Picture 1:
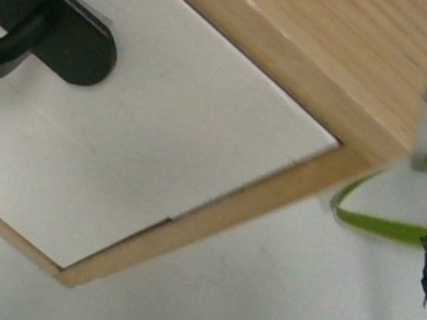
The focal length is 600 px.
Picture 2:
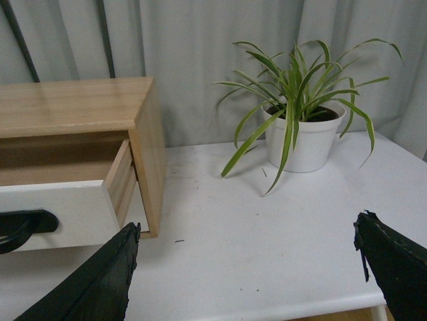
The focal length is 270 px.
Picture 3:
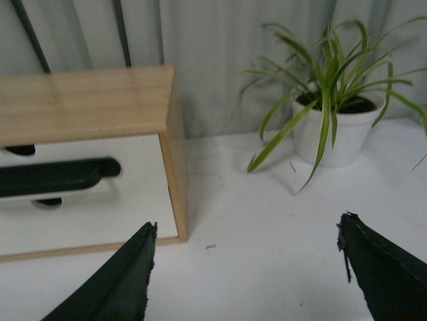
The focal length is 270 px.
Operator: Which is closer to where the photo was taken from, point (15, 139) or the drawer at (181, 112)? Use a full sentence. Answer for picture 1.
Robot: Weighing point (15, 139) against the drawer at (181, 112) for camera distance, the nearer is the drawer at (181, 112).
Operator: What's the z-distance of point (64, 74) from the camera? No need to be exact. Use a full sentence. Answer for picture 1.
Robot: The range from the camera to point (64, 74) is 18 centimeters.
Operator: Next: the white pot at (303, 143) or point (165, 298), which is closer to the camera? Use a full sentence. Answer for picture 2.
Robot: Depth-wise, of the white pot at (303, 143) and point (165, 298), the nearer is point (165, 298).
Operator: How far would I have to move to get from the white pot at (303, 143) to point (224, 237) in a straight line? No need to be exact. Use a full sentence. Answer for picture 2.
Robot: Measured in 3D, the distance from the white pot at (303, 143) to point (224, 237) is 26 centimeters.
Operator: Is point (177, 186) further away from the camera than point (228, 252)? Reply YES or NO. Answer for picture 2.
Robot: YES
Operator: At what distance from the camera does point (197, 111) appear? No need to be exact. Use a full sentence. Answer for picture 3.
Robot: Seen from the camera, point (197, 111) lies at a depth of 65 centimeters.
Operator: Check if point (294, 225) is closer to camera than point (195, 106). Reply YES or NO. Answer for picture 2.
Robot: YES
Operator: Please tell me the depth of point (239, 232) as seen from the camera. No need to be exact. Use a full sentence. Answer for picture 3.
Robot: The distance from the camera to point (239, 232) comes out to 44 centimeters.
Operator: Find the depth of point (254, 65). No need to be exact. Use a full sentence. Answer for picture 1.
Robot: Point (254, 65) is at a depth of 15 centimeters.
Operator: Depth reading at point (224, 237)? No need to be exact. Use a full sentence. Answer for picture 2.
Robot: Point (224, 237) is at a depth of 46 centimeters.
